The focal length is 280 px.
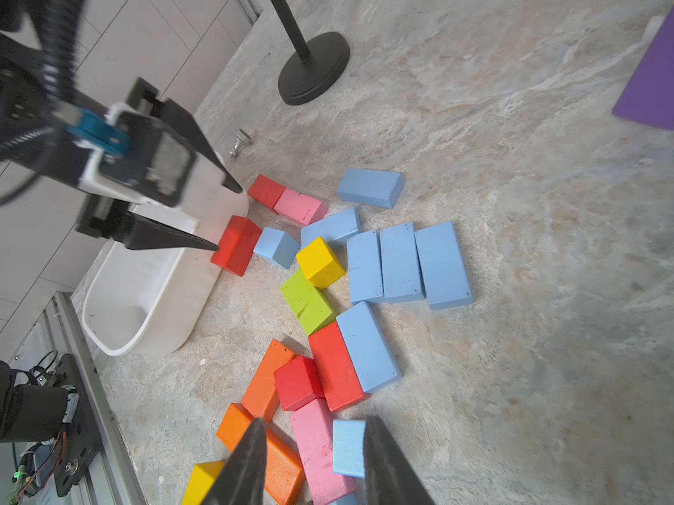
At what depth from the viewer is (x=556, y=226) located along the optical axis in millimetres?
216

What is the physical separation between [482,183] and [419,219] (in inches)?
2.21

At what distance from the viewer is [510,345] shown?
0.195 meters

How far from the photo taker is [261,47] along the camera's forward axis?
581 millimetres

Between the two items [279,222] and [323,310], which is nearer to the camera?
[323,310]

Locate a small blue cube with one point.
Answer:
[349, 448]

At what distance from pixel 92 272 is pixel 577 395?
71.6 centimetres

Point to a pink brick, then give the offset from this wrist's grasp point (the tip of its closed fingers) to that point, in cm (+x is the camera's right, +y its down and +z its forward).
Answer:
[316, 441], offset (-0.8, 7.6, 11.2)

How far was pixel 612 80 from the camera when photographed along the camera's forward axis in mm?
244

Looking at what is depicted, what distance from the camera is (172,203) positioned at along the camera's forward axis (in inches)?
5.47

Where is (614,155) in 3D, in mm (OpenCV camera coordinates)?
(194, -63, 220)

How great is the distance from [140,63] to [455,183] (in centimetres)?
65.8

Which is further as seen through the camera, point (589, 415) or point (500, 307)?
point (500, 307)

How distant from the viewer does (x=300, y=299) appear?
10.37 inches

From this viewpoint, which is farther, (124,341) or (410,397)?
(124,341)

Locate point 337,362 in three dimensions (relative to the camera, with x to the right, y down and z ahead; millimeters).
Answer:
(-1, 83, 225)

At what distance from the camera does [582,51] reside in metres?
0.266

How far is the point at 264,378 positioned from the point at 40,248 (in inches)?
24.40

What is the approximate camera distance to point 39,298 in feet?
1.802
